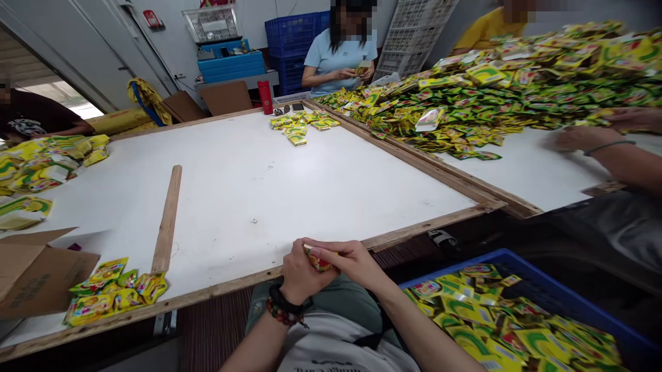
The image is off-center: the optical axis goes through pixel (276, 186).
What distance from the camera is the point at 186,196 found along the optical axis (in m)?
0.564

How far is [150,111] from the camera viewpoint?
1.705 m

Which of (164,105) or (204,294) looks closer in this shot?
(204,294)

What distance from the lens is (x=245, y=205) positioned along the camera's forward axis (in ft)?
1.625

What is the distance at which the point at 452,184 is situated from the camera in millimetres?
463

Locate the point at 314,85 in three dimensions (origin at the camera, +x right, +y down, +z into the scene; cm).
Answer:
(26.8, -93.0, 112.6)

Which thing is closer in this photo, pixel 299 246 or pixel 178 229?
pixel 299 246

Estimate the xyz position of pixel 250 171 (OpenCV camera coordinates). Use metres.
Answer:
(-0.097, -0.075, 0.622)

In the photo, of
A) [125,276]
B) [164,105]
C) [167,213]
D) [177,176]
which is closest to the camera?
[125,276]

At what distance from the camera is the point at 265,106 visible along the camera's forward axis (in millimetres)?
995

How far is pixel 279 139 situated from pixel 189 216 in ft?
1.888

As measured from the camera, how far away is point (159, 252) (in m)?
0.396

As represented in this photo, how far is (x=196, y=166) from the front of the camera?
2.284 feet

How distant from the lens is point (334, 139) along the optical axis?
711 millimetres

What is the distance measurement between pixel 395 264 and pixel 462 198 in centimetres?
72.2

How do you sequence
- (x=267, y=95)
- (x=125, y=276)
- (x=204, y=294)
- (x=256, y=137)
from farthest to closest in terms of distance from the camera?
1. (x=267, y=95)
2. (x=256, y=137)
3. (x=125, y=276)
4. (x=204, y=294)

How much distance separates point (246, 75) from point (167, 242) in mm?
2557

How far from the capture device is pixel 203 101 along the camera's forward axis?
2.310 m

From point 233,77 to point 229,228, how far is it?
2.474 metres

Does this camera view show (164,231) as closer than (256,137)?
Yes

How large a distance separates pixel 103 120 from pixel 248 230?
2318 mm

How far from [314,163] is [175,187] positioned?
52.0cm

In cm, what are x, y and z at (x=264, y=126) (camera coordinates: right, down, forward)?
(-6.1, -43.6, 89.3)
